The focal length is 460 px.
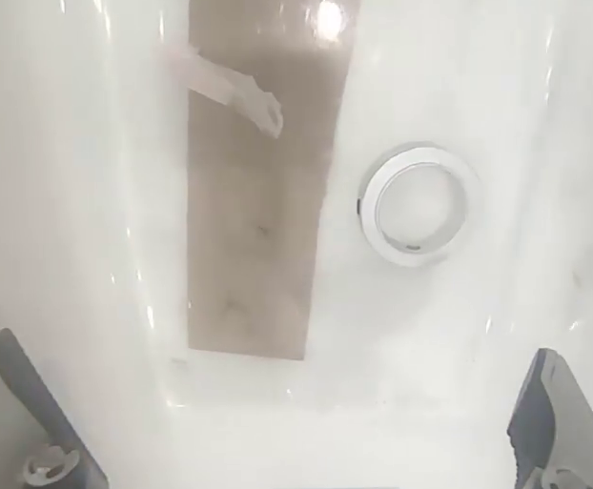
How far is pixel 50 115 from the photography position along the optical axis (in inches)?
7.85

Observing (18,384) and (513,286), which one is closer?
(18,384)

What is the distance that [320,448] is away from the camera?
0.250 m

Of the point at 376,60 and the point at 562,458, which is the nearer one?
the point at 562,458

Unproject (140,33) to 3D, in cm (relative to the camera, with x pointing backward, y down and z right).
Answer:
(-18.8, -7.8, -5.8)

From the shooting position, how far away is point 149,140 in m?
0.200

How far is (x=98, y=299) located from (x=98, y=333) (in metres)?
0.019

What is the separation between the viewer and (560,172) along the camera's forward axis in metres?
0.195

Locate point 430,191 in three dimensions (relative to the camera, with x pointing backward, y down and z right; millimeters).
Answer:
(-198, -22, 57)

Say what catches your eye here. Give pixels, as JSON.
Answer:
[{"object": "clear tray", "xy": [531, 20]}]

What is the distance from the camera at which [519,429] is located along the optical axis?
0.102 metres

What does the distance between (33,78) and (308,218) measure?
0.123m

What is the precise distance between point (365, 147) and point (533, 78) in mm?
69

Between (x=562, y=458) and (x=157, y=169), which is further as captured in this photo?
(x=157, y=169)

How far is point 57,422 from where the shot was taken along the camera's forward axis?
0.088m

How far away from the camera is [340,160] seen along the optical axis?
0.199 m

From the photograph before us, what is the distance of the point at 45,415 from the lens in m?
0.087

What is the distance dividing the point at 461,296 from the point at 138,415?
0.188 meters
